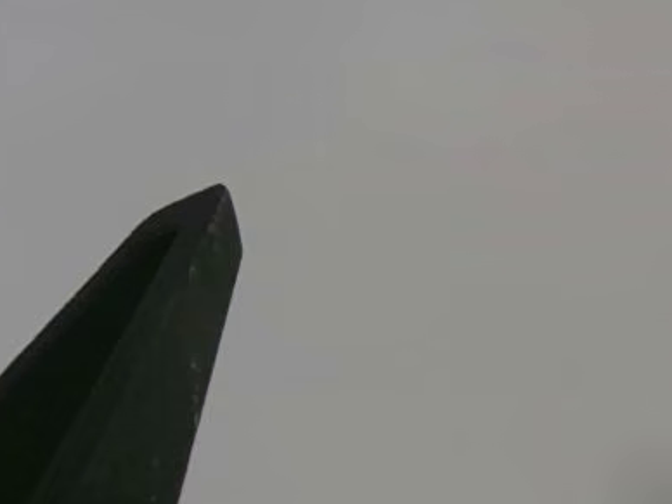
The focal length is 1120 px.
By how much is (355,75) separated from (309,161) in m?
0.036

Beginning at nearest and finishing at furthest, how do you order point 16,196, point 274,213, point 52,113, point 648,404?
1. point 648,404
2. point 274,213
3. point 16,196
4. point 52,113

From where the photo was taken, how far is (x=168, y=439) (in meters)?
0.105

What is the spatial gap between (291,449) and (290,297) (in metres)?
0.042

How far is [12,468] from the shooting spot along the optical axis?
8.7 centimetres

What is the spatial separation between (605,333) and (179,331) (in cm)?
13.9

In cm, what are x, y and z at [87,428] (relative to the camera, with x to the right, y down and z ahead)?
(-1.8, 1.3, 8.9)

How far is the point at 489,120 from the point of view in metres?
0.284

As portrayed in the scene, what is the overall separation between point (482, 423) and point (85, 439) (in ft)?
0.460

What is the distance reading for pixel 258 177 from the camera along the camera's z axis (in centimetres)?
28.8

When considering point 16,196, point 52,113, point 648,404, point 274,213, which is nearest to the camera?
point 648,404

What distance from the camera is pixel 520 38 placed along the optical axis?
0.306m

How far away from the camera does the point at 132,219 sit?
0.286 m

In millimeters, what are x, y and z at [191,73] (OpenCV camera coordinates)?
(-39, -50, 328)

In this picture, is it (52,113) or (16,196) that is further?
(52,113)

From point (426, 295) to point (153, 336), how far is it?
14.9 centimetres

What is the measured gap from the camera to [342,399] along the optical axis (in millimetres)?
231

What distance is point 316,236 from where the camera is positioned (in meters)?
0.268

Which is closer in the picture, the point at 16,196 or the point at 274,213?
the point at 274,213

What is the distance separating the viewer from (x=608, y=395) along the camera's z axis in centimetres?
21.5

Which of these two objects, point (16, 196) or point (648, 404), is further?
point (16, 196)

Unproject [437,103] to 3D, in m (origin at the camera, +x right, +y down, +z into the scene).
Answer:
(0.027, -0.039, 0.293)

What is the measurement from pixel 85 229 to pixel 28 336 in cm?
3.4
